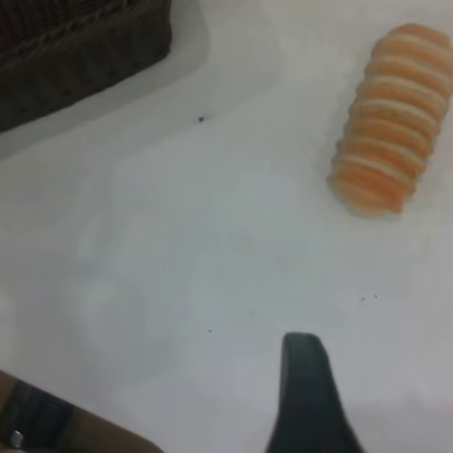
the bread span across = 6.2 cm
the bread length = 14.5 cm
